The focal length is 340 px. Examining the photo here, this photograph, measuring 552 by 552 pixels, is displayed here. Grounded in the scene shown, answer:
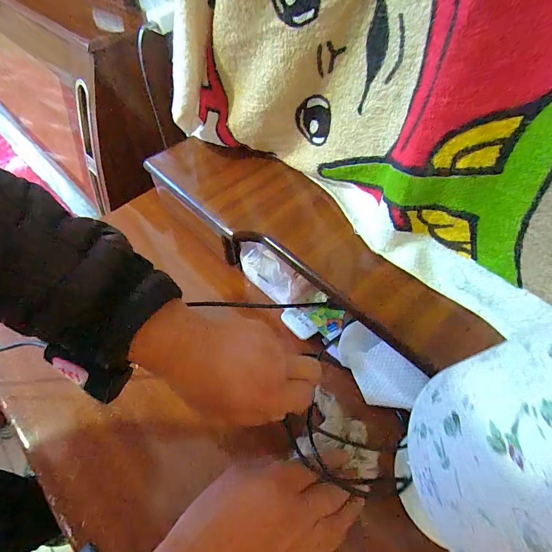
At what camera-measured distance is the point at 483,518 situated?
0.185m

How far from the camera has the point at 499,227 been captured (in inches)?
12.00

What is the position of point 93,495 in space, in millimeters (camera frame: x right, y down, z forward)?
(-182, 220, 339)

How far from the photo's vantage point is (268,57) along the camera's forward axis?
13.37 inches

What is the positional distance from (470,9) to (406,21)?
55 millimetres

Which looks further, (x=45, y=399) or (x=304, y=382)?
(x=45, y=399)

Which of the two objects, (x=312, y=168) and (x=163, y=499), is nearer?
(x=163, y=499)

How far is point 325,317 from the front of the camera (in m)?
0.427

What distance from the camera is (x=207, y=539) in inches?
10.43

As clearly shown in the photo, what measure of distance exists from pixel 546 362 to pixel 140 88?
1.997 ft

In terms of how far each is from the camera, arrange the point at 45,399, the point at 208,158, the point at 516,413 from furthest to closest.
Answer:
the point at 208,158 → the point at 45,399 → the point at 516,413

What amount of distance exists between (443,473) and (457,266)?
198 millimetres

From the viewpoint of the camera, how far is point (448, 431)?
210mm

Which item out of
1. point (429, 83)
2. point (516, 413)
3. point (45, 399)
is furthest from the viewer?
point (45, 399)

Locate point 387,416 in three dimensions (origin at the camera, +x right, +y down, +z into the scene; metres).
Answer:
(0.116, 0.147, 0.363)

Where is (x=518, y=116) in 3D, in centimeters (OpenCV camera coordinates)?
(17.5, -11.5, 25.0)

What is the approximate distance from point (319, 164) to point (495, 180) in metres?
0.194

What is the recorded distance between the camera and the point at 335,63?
0.331 metres

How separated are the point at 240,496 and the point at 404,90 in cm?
37.3

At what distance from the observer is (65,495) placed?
1.111 feet

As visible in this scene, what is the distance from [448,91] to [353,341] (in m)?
0.250

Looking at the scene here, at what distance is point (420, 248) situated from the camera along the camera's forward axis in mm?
355

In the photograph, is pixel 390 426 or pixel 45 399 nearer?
pixel 390 426
